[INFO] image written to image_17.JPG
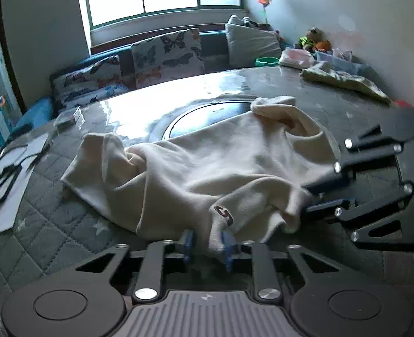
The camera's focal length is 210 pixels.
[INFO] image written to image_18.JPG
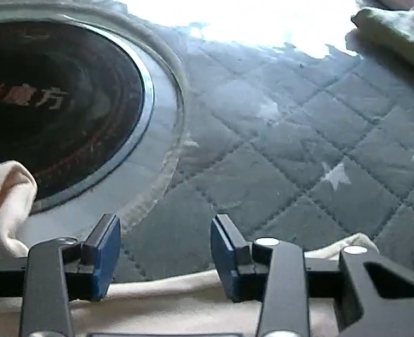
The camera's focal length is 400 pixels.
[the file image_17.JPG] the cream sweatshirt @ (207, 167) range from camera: 23.2 cm
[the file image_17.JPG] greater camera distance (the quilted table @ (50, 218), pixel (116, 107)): Pixel (116, 107)
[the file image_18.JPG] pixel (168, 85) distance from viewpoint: 30.5 cm
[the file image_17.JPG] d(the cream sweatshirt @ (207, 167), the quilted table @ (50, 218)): 21.1 cm
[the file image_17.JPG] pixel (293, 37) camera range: 189.4 cm
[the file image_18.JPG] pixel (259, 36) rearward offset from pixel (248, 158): 11.5 cm
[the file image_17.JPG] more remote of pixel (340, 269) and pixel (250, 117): Pixel (250, 117)
